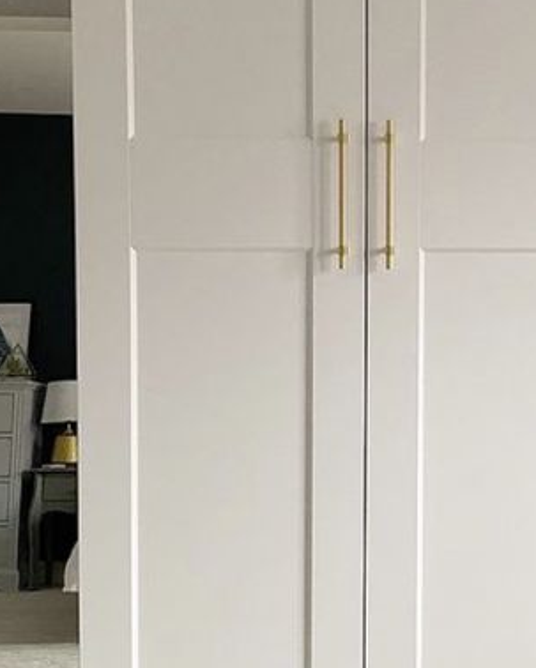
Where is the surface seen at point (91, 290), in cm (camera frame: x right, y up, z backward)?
(-31, 8, -244)

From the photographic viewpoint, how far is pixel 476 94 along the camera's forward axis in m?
2.35

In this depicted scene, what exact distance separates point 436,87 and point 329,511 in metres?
0.79

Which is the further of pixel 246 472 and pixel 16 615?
pixel 16 615

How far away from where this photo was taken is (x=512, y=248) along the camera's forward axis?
2382 millimetres

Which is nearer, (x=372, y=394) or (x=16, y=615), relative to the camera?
(x=372, y=394)

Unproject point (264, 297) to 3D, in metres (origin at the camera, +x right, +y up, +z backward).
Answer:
(-0.01, 0.07, -2.43)

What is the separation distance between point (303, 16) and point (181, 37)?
0.72 feet

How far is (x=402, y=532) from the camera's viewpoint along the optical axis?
247cm

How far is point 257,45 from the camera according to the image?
2367mm

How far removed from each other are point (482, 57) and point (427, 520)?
845 mm

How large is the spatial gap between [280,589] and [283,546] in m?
0.08

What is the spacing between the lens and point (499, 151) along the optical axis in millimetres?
2355

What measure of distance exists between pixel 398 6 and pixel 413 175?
0.30 metres

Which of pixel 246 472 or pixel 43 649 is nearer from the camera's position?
pixel 246 472

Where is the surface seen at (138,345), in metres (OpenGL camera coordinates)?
(-0.23, -0.02, -2.47)

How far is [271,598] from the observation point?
2511mm

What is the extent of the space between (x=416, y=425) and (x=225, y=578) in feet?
1.46

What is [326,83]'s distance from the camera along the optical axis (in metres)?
2.36

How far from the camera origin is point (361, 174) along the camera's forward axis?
2.39m

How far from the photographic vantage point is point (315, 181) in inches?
94.0
